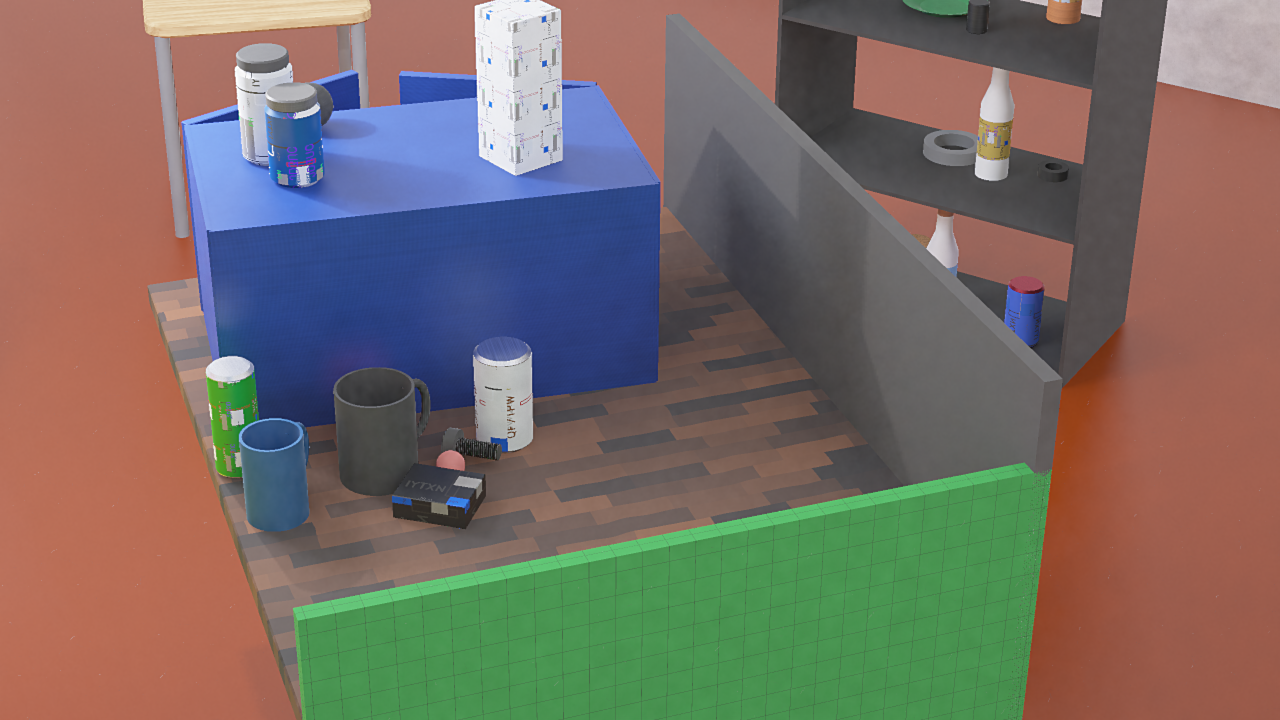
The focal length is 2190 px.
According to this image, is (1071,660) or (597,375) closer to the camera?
(597,375)

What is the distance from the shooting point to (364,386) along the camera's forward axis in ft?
8.12

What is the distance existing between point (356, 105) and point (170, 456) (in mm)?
1100

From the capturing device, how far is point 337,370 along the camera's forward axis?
8.365 ft

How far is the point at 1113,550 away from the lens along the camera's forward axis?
3.51 metres

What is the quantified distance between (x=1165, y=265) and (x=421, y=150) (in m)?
2.19

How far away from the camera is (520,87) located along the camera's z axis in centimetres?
250.7

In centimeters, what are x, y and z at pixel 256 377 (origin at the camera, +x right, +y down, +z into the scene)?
(-44.3, 2.0, 252.7)

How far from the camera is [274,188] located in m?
2.52

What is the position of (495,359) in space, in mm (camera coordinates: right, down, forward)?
(-163, -1, 2473)

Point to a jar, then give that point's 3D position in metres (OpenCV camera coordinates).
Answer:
(294, 135), at (-0.392, -0.255, 2.485)

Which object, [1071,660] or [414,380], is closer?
[414,380]

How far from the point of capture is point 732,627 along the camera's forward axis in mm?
2130

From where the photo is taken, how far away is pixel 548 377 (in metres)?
2.63

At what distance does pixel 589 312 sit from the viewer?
2.60m

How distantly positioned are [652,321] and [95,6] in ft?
11.12

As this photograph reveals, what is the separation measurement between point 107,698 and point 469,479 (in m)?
1.00

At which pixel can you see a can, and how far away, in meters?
[503, 393], 2.485 meters

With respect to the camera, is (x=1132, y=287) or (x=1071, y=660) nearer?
(x=1071, y=660)
